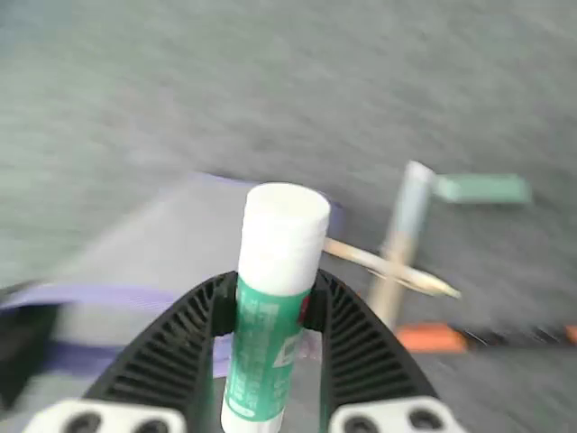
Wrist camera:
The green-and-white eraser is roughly one inch across.
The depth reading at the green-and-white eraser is thirteen inches.
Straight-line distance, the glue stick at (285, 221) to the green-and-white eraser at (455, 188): ten inches.
